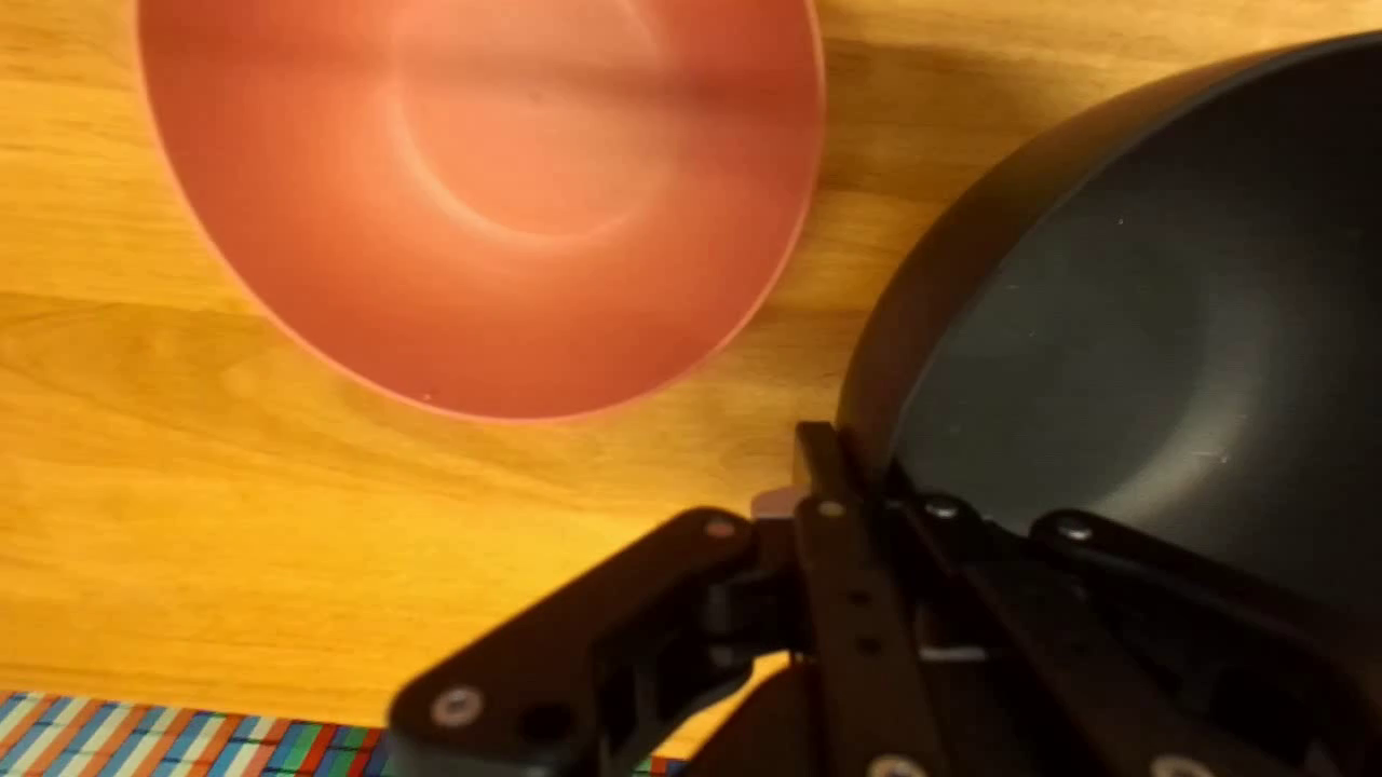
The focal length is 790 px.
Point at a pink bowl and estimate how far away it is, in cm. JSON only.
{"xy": [540, 217], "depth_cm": 27.5}
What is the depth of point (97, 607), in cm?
37.5
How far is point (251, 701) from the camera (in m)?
0.398
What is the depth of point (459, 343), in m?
0.260
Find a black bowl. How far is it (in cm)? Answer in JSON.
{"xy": [1111, 322], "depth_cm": 18.9}
